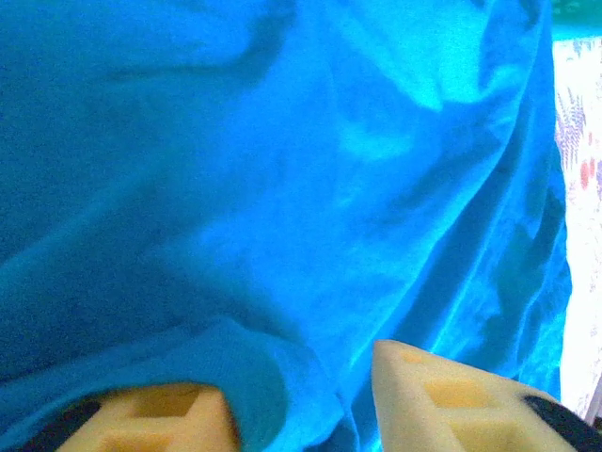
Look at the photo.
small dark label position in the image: Not in view
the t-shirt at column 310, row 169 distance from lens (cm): 15
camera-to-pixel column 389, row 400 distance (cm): 7
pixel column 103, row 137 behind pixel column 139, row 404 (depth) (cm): 3
